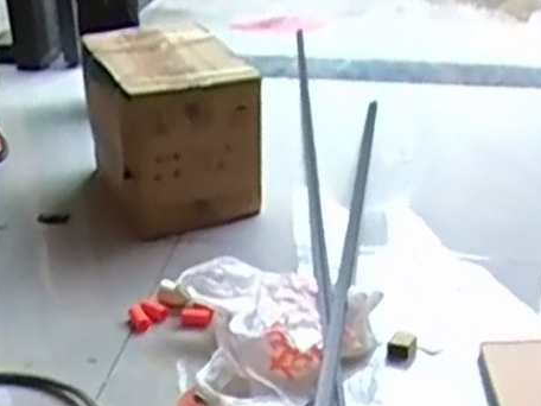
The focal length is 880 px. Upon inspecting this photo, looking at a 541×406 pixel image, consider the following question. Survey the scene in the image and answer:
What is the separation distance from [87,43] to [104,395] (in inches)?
24.51

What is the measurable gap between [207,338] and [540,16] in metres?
1.549

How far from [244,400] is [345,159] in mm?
977

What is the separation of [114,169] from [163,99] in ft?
0.510

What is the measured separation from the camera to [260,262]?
1367 millimetres

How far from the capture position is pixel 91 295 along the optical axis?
1.217 m

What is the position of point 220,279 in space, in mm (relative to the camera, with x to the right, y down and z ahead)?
(-65, 99, 1140)

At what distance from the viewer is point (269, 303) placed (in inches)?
43.40

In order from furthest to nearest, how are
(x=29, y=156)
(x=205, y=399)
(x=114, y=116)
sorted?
1. (x=29, y=156)
2. (x=114, y=116)
3. (x=205, y=399)

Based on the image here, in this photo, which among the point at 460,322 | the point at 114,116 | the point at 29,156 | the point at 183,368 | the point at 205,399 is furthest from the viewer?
the point at 29,156

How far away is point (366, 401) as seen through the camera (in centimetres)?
100.1

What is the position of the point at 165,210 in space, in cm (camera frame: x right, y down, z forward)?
(-15.6, 1.2, 131.1)

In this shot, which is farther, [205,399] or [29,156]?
[29,156]

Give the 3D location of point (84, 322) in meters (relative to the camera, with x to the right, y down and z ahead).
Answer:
(-0.239, 0.154, 1.135)

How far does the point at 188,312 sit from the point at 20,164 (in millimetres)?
1003

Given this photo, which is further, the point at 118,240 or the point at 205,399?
the point at 118,240

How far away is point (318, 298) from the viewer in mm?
1119

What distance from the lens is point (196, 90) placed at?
49.45 inches

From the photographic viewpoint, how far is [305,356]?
1.015 meters

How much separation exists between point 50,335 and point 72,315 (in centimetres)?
5.3

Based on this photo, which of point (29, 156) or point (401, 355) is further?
point (29, 156)

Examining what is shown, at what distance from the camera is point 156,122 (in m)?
1.230

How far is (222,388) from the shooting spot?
3.266ft
